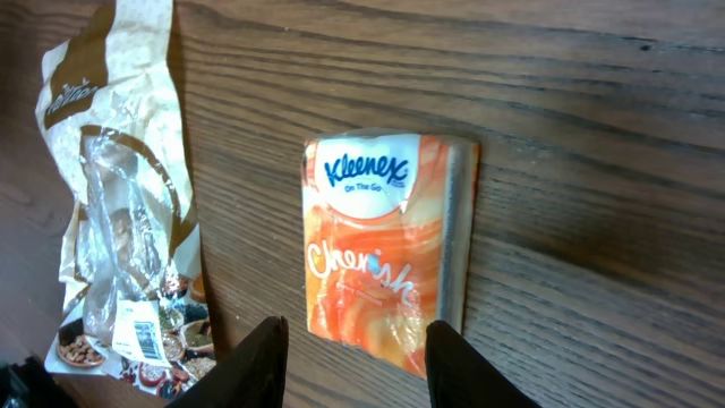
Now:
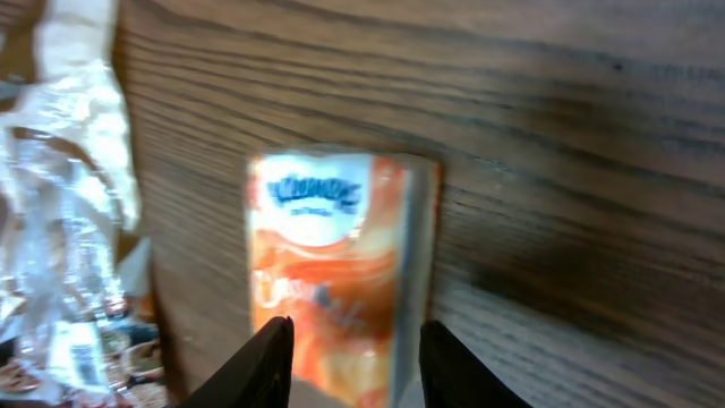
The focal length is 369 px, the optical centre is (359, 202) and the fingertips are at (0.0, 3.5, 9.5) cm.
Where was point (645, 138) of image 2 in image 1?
[672, 113]
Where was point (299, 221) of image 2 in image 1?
[352, 196]
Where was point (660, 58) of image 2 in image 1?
[686, 39]
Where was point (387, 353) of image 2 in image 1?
[433, 314]
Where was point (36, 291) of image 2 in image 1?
[100, 275]
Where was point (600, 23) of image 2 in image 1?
[630, 9]
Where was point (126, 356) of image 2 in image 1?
[182, 332]
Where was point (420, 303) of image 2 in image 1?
[460, 273]
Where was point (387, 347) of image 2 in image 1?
[433, 309]
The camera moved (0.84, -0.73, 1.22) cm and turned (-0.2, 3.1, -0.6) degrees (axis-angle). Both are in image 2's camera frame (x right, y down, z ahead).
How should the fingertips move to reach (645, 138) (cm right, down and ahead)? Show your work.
Same point in image 1: (672, 113)
Lens distortion: small
With the camera's turn undone = (672, 113) rotated by (0.2, -3.1, 0.6) degrees = (640, 119)
Parallax in y = 119 − 138 = -19 px
Pixels from centre = 119 − 202 = -83 px
Depth = (focal length × move down − pixels from centre × move ahead) ÷ parallax = (369 × (-0.73) − (-83) × 1.22) ÷ (-19) = (-269.37 − (-101.26)) ÷ (-19) = -168.11 ÷ (-19) = 8.8 cm
Right of the camera = (x − centre x) × depth ÷ focal length = (645 − 359) × 8.8 ÷ 369 = 6.8 cm
Down from the camera = (y − centre y) × depth ÷ focal length = (138 − 202) × 8.8 ÷ 369 = -1.5 cm
From the fingertips = (right, down, depth) − fingertips = (6.8, -1.5, 8.8) − (0.0, 3.5, 9.5) = (6.8, -5.0, -0.7) cm
If I closed now, would that point be between the fingertips? no
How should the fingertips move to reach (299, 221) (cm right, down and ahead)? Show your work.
Same point in image 1: (352, 196)
Lens distortion: small
With the camera's turn undone = (352, 196) rotated by (0.2, -3.1, 0.6) degrees = (332, 195)
Parallax in x = 332 − 299 = 33 px
Pixels from centre = 332 − 359 = -27 px
Depth = (focal length × move right − pixels from centre × move ahead) ÷ parallax = (369 × 0.84 − (-27) × 1.22) ÷ 33 = (309.96 − (-32.94)) ÷ 33 = 342.9 ÷ 33 = 10.4 cm
Right of the camera = (x − centre x) × depth ÷ focal length = (299 − 359) × 10.4 ÷ 369 = -1.7 cm
Down from the camera = (y − centre y) × depth ÷ focal length = (221 − 202) × 10.4 ÷ 369 = 0.5 cm
From the fingertips = (right, down, depth) − fingertips = (-1.7, 0.5, 10.4) − (0.0, 3.5, 9.5) = (-1.7, -3.0, 0.9) cm
If I closed now, would that point be between the fingertips? no
